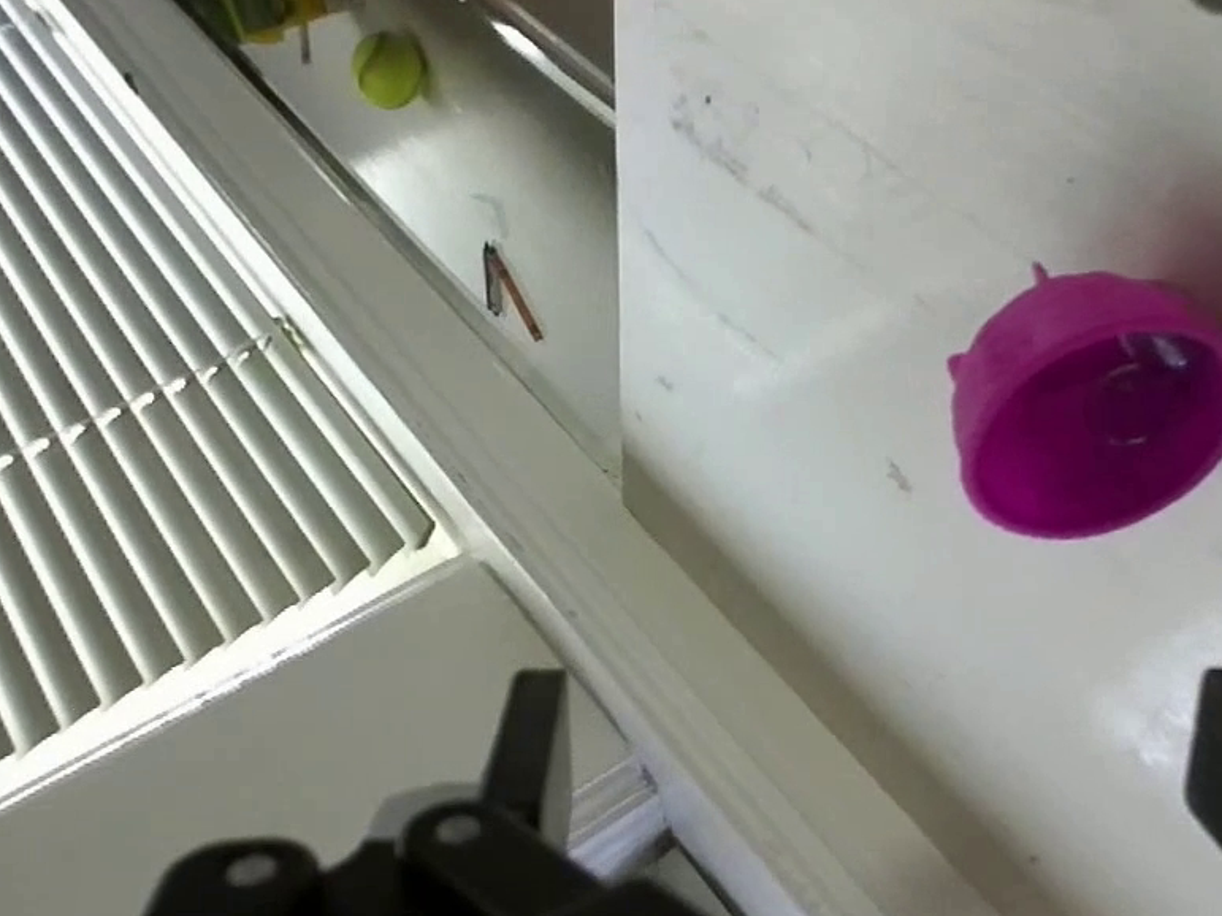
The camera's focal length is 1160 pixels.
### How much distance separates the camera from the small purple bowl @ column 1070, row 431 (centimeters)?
26.1

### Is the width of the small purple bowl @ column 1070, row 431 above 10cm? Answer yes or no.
no

